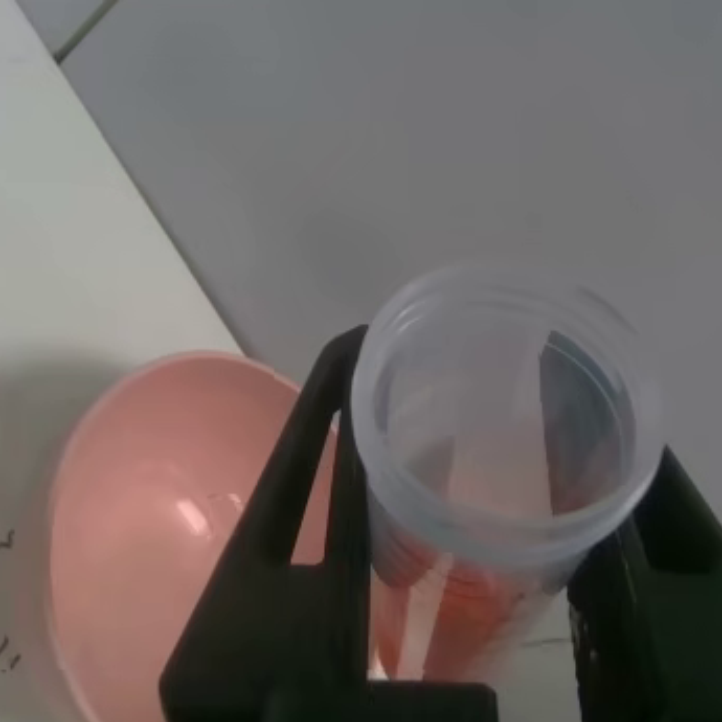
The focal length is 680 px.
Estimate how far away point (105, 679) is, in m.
0.246
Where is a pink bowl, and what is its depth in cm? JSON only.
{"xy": [172, 440], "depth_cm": 27.6}
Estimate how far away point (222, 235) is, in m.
0.343
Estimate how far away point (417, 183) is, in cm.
29.4
